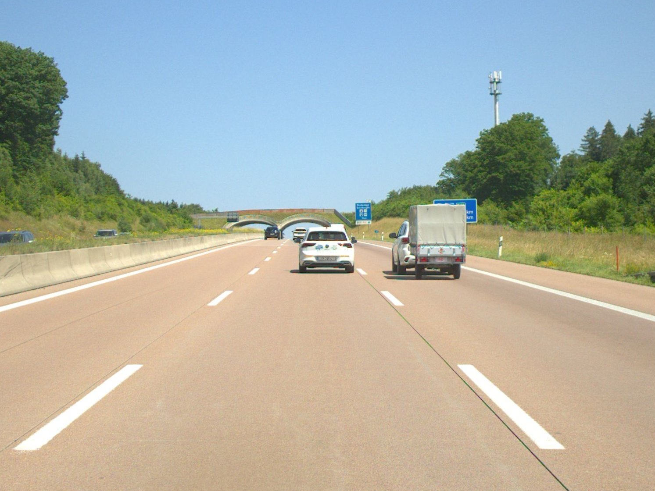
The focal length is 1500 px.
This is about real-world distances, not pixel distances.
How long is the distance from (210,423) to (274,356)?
559cm

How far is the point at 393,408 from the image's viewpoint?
39.9 feet

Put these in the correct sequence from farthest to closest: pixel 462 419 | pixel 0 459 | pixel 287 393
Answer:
pixel 287 393 → pixel 462 419 → pixel 0 459

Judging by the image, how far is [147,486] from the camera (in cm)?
860

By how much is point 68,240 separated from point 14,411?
2927 cm

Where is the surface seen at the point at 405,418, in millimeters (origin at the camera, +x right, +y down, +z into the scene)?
(594, 1322, 11530)

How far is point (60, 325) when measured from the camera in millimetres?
21533

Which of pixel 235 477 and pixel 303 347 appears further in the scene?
pixel 303 347

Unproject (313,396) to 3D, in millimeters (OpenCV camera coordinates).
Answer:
(-125, 1295, 12949)

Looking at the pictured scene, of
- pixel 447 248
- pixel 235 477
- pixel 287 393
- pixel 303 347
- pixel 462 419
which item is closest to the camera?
pixel 235 477

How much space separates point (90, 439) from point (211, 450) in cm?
98

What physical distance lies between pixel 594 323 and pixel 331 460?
13.6 meters

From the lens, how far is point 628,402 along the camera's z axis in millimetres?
12644

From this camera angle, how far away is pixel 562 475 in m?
8.98

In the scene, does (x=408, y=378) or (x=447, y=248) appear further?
(x=447, y=248)

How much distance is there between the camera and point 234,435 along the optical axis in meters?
10.6

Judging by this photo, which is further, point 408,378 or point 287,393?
point 408,378

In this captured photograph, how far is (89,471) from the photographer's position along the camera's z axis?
9.11 metres

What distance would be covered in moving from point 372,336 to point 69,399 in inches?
294

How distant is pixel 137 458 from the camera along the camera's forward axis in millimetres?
9580

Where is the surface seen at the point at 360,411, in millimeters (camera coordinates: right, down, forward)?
(261, 1314, 11950)

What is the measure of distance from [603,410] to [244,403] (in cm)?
294

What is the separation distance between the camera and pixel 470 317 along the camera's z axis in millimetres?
23892
